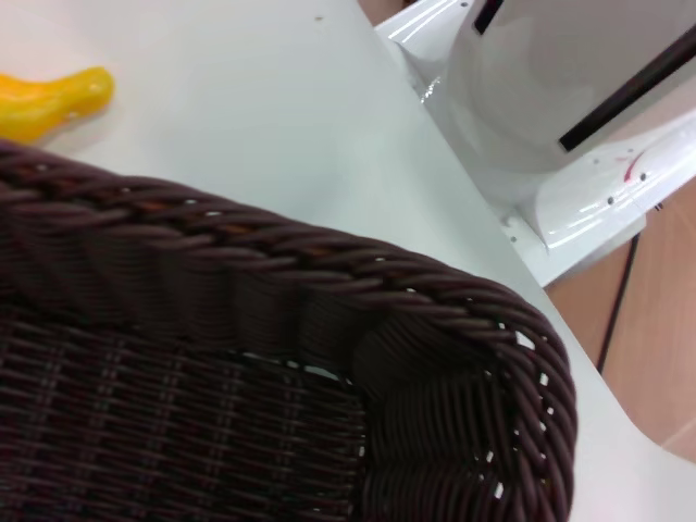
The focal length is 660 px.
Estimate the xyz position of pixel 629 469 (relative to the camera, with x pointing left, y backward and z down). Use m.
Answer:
(-0.115, -0.268, 0.082)

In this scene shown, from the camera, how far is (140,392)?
0.242 metres

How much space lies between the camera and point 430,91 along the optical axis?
0.718 meters

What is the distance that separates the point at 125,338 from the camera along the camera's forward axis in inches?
9.60

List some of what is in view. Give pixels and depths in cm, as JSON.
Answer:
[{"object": "banana", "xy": [54, 98], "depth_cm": 25.1}]

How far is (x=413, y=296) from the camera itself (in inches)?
6.72

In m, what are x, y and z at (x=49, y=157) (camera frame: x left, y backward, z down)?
(0.073, -0.167, -0.027)

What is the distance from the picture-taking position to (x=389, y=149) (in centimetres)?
28.2

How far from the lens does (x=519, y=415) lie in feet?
0.559

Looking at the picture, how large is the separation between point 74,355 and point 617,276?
83.9 centimetres

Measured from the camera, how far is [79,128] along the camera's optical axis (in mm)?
265

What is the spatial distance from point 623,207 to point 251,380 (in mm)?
584

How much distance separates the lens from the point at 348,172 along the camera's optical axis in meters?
0.277

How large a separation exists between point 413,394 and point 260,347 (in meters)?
0.057

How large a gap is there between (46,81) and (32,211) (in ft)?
0.419

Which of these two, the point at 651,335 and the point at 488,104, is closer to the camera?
the point at 488,104

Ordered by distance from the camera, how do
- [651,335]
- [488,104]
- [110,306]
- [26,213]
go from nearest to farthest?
[26,213], [110,306], [488,104], [651,335]

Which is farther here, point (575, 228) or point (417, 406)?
point (575, 228)
